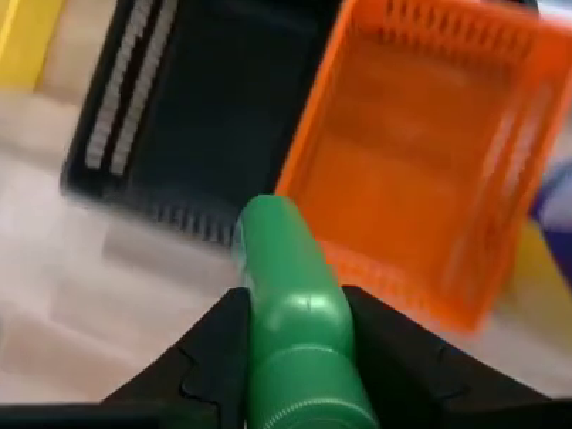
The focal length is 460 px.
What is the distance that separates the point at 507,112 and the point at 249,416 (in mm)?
242

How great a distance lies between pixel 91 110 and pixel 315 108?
117 mm

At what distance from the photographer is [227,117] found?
0.913 feet

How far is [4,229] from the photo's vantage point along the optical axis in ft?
0.935

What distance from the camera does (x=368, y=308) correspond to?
92 mm

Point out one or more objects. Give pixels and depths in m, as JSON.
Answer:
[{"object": "small green bottle", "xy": [293, 330], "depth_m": 0.083}, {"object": "orange bin", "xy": [433, 154], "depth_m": 0.272}, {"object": "black bin", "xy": [198, 111], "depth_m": 0.279}]

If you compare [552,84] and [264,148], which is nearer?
[552,84]

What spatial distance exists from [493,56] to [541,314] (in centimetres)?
15.0

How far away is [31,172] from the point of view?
285mm

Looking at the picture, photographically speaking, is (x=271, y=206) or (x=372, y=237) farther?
(x=372, y=237)

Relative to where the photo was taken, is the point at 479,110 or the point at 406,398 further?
the point at 479,110

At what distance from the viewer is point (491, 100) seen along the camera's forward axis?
0.267 metres

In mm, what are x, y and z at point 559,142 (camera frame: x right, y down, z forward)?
(156, -41, 272)

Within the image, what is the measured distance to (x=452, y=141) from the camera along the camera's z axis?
0.888 ft

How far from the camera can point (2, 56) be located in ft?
0.751

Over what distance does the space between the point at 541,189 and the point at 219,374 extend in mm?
233

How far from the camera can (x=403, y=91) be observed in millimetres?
271

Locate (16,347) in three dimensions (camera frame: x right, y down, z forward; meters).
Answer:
(-0.176, 0.087, 0.284)
